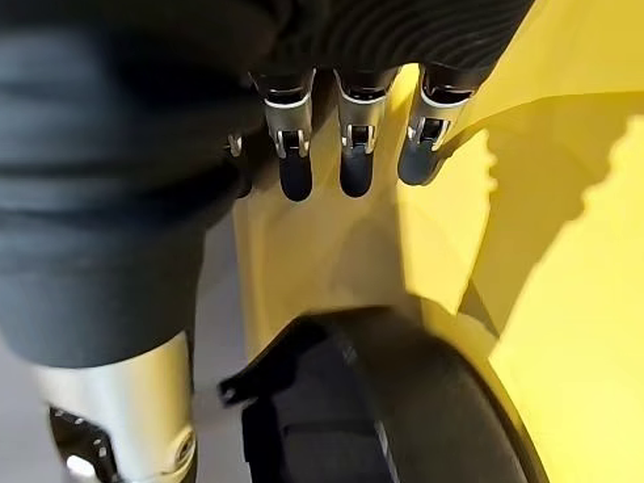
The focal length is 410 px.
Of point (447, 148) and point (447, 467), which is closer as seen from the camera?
point (447, 467)

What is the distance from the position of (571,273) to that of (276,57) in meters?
0.128

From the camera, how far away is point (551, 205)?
0.151 metres

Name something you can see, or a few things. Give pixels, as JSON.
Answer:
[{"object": "yellow shelf", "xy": [628, 322]}]

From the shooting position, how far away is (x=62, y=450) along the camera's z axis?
73mm

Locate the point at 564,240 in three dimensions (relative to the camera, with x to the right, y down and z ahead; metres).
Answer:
(0.088, 0.000, 0.149)

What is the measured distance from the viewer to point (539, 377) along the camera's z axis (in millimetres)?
162

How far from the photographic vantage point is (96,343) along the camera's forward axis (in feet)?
0.205

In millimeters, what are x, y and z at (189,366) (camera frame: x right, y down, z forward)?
(-25, 24, 80)

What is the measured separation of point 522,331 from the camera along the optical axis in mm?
167

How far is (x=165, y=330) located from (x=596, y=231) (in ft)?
0.459

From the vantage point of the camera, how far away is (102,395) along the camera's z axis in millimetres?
68

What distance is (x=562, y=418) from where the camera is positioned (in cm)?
15.6

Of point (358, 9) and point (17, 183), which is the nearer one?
point (17, 183)

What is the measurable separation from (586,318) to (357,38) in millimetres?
127

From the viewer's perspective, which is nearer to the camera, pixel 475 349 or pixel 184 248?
pixel 184 248

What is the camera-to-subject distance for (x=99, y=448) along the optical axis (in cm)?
7.4

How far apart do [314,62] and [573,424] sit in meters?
0.158
